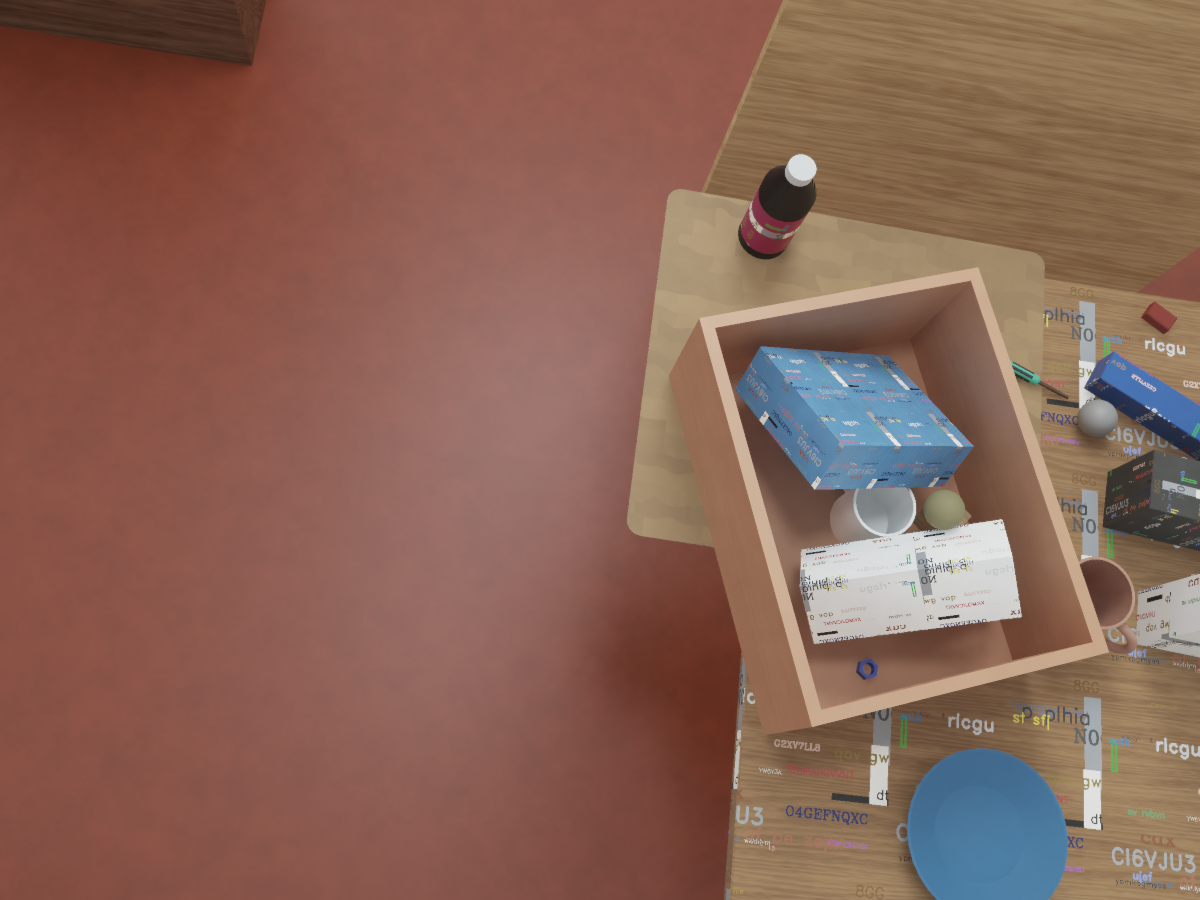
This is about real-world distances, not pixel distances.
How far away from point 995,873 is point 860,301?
23.61 inches

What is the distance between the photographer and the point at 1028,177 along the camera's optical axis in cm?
178.5

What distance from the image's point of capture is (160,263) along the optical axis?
86.67 inches

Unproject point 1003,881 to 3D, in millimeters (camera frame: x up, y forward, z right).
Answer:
(-440, 1216, 412)

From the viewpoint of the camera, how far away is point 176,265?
220.4cm

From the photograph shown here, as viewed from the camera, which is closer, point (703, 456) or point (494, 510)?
point (703, 456)

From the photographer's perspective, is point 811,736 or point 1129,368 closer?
point 811,736

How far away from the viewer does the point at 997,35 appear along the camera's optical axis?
1.48 metres

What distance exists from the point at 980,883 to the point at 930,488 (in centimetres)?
41.4

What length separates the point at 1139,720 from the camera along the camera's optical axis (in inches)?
50.62

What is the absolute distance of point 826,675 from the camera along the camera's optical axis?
4.111ft

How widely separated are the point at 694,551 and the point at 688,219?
36.11 inches

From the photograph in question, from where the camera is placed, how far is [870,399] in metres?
1.21

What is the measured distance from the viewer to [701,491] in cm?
128.5

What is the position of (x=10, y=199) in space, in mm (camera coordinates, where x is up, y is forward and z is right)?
(462, 2199, -1088)

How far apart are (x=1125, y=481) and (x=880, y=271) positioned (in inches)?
14.14

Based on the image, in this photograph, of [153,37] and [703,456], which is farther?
[153,37]
